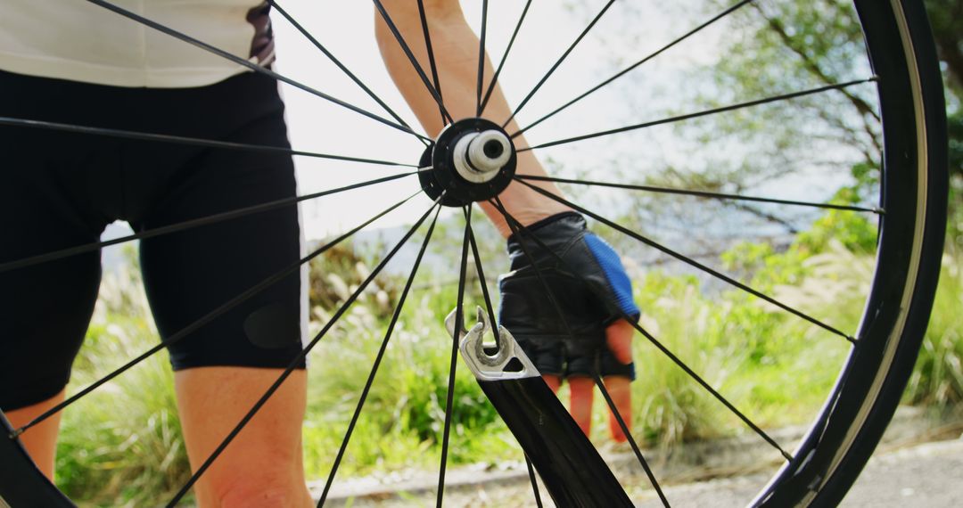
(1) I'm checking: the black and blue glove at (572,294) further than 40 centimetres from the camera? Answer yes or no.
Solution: yes
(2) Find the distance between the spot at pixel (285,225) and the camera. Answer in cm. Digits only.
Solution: 88.5
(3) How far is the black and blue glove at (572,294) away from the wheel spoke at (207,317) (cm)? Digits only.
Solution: 23.9
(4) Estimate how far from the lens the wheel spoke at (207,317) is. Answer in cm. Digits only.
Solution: 80.3
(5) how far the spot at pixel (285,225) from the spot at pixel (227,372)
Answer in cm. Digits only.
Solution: 10.5
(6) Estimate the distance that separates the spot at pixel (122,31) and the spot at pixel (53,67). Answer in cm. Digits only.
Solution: 4.9
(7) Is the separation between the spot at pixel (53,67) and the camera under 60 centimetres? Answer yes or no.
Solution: no
